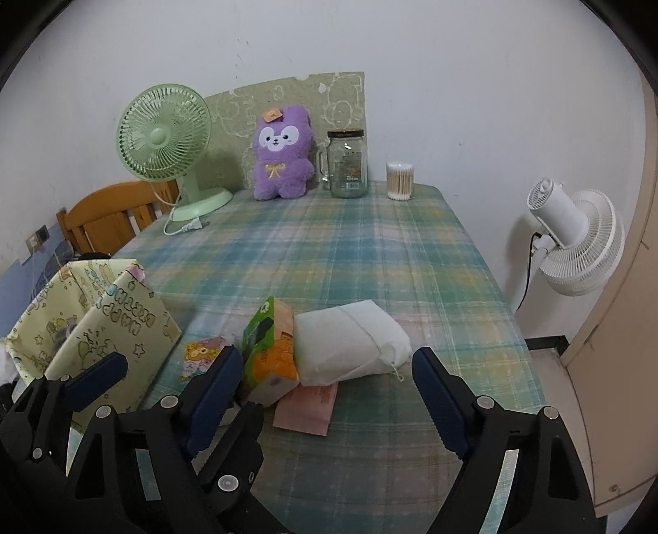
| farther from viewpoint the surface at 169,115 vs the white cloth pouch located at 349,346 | The surface at 169,115. |
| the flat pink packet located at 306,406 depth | 16.5 cm. |
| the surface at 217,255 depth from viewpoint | 36.0 cm. |
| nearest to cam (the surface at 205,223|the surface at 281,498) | The surface at 281,498. |
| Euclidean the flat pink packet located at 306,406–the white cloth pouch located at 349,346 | 5.4 cm. |
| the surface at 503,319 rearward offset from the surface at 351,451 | 7.2 cm. |
